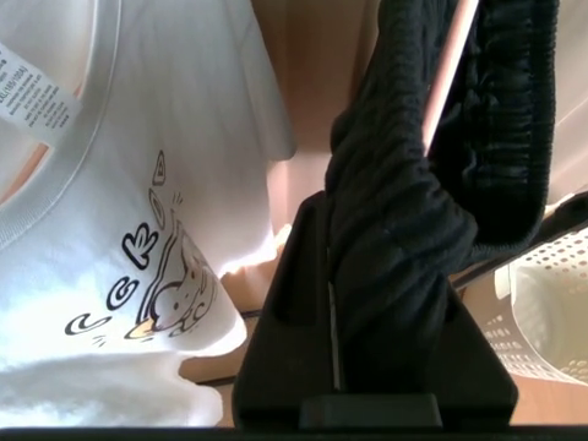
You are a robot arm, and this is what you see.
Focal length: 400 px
**Question:** Identify the one closer to the camera: the spot at pixel [170, 338] or the spot at pixel [114, 254].
**Answer:** the spot at pixel [114, 254]

**Question:** I'm trying to tell which is farther from the camera, the spot at pixel [143, 143] or the spot at pixel [581, 251].
**Answer:** the spot at pixel [581, 251]

**Question:** what's the real distance the spot at pixel [114, 254] to the spot at pixel [584, 179]
Use inches.
**Answer:** approximately 47.4 inches

